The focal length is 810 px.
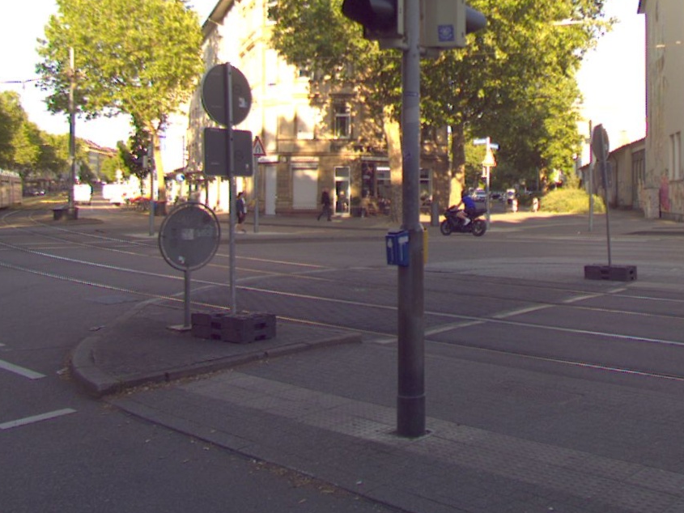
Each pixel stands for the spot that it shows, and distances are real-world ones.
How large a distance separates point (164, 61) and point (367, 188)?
50.1 feet

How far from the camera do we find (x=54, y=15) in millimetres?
57110

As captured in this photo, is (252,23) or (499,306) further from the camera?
(252,23)

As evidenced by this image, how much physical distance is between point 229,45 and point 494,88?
27750 millimetres

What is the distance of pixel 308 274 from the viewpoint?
15.5 metres

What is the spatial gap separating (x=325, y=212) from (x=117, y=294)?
31.9 meters

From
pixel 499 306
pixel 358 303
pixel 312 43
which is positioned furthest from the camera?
pixel 312 43

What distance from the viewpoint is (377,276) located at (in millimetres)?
15124

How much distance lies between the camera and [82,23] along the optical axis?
56.2 meters

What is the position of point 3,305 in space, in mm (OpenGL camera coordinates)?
(-4467, -603, -11345)

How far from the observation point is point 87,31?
5754 cm

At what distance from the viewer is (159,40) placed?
5262 cm

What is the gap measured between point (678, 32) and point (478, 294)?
2807 centimetres

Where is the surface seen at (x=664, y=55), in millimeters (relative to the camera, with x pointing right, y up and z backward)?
(16020, 9627, -38076)

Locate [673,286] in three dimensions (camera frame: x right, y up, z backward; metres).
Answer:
(5.17, -0.47, -12.27)

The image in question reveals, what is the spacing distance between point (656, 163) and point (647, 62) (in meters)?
6.72

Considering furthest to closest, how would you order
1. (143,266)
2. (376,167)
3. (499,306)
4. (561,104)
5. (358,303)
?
1. (561,104)
2. (376,167)
3. (143,266)
4. (358,303)
5. (499,306)

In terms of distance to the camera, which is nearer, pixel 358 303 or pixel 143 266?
pixel 358 303

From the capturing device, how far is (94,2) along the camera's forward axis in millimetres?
59381

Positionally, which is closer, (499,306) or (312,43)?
(499,306)

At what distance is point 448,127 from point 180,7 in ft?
77.8

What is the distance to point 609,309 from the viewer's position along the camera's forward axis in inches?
403

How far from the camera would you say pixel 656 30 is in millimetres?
40719
